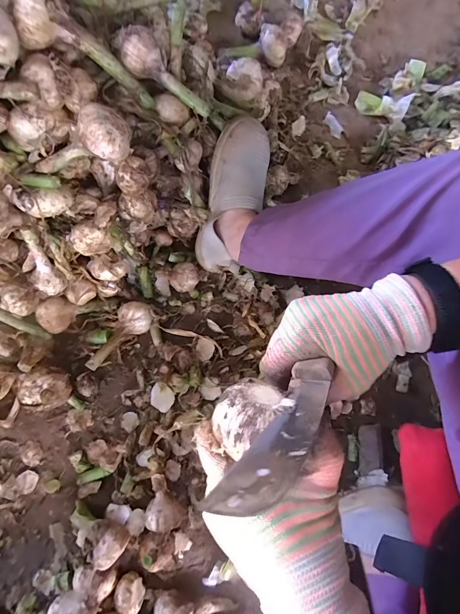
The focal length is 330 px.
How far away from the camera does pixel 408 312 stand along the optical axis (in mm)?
236

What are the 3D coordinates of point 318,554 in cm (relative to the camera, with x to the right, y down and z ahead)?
(4.8, 13.3, 17.7)

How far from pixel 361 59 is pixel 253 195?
48.2 cm

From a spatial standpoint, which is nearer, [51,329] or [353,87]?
[51,329]

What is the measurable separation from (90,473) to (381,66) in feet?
3.15

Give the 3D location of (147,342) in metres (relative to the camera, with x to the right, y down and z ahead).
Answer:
(-0.136, 0.058, 0.540)

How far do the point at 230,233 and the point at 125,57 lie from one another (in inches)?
9.66

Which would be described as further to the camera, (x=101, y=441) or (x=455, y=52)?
(x=455, y=52)

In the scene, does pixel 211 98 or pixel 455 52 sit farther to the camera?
pixel 455 52

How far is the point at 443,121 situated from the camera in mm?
636

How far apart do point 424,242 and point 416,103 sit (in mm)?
518

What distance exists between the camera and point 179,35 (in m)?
0.40

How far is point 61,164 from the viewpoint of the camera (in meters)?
0.40

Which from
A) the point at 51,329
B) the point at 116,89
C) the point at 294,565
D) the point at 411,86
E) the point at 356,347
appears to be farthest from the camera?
the point at 411,86

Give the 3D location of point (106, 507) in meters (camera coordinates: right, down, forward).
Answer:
(-0.179, 0.290, 0.475)

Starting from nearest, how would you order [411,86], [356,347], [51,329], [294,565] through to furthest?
[294,565]
[356,347]
[51,329]
[411,86]

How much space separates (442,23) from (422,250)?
29.57 inches

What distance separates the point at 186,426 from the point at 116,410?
0.12 meters

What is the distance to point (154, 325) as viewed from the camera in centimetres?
53.1

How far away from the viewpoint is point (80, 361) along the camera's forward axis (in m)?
0.53

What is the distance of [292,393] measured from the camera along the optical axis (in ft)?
0.69

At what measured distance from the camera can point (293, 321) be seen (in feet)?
0.80

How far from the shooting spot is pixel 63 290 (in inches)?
19.73
